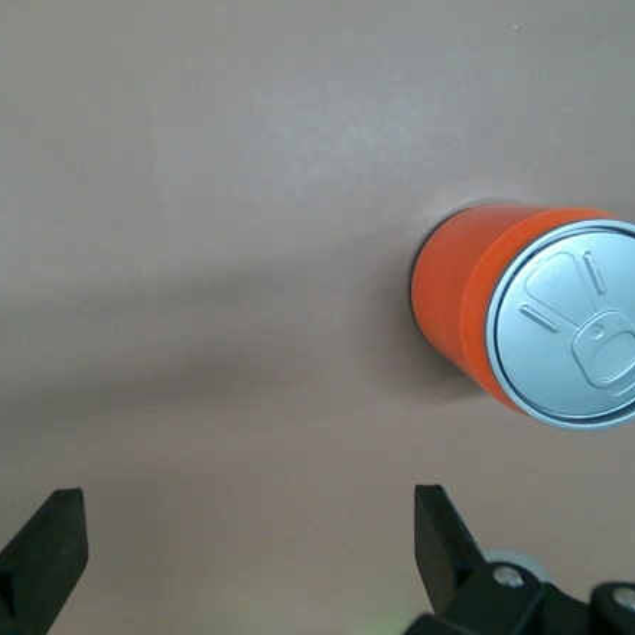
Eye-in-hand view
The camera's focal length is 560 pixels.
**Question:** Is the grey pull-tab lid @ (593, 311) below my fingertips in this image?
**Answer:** No.

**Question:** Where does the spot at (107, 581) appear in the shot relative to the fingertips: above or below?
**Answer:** Below.

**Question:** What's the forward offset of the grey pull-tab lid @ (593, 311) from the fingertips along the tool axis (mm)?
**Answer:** Around 259 mm.

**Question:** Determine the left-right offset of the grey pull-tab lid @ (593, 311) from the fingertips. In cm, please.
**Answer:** 24.5 cm right.

